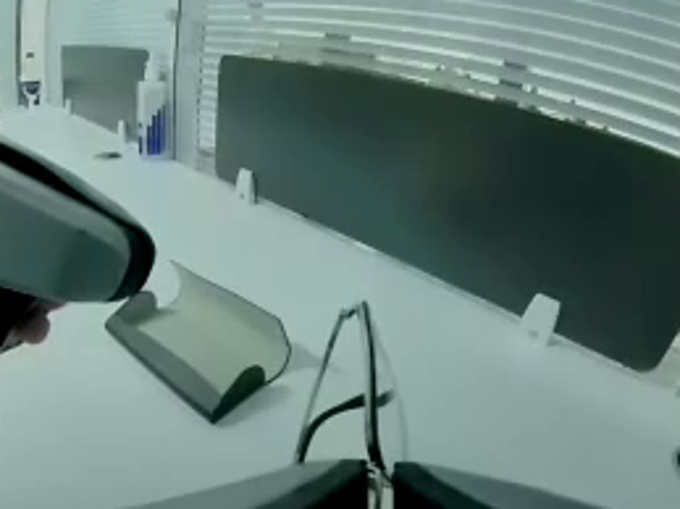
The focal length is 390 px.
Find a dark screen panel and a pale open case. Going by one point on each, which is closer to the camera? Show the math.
Dark screen panel: pixel (473, 224), depth ≈ 49.6 cm
Pale open case: pixel (195, 347), depth ≈ 35.1 cm
Comparison: 35.1 < 49.6
Closer: pale open case
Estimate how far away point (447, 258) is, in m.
0.533
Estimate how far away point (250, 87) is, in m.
0.644
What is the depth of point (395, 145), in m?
0.524
